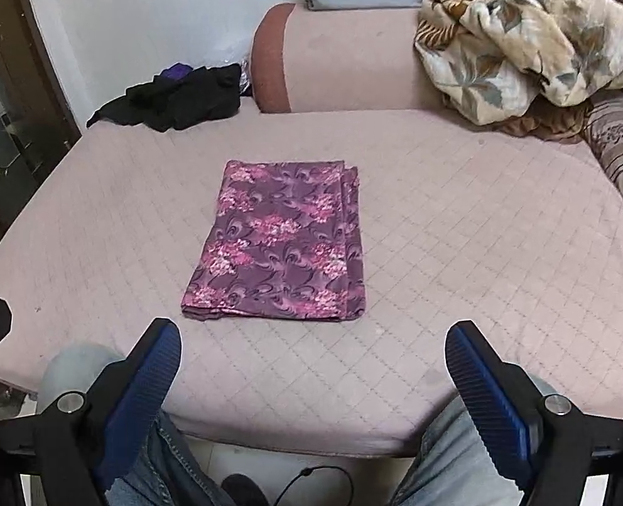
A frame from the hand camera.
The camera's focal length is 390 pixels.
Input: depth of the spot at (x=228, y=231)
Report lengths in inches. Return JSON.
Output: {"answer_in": 22.9}
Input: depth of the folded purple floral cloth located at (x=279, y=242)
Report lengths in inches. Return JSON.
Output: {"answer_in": 22.4}
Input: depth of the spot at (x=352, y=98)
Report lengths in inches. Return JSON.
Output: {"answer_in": 33.3}
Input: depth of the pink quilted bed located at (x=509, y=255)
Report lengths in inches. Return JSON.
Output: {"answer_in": 20.7}
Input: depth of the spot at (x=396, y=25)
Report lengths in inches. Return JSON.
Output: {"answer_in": 29.9}
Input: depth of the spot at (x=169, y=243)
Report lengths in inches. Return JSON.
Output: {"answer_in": 24.3}
